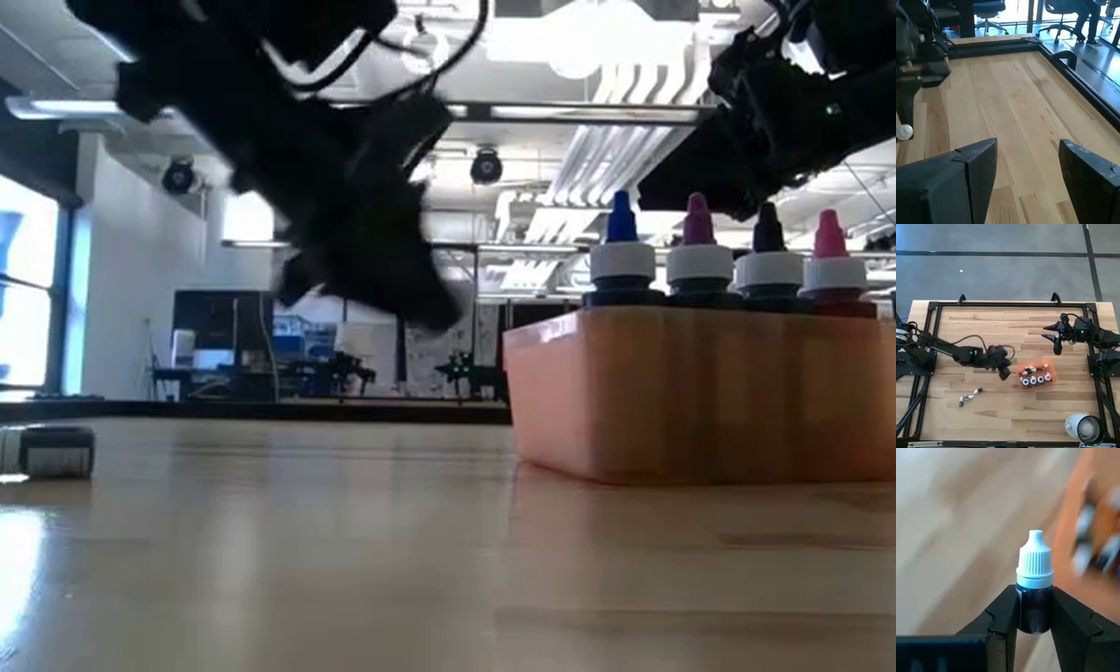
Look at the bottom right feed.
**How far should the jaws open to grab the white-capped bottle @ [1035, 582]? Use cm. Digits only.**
1.7

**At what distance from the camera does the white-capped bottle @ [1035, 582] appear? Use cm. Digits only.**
8.8

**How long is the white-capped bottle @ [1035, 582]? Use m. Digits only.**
0.047

